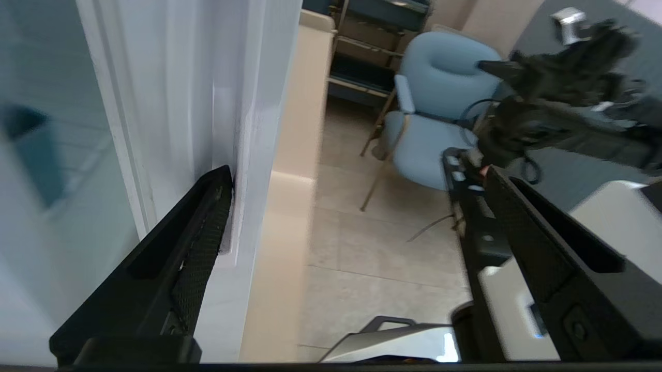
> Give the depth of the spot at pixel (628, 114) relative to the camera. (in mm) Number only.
576
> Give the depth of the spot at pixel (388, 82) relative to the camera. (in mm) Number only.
2251
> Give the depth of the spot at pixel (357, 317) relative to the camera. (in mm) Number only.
1455
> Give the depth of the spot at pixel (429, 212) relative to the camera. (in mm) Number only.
2032
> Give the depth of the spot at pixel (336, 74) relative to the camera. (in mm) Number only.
2202
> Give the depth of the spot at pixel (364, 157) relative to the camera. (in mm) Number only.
2186
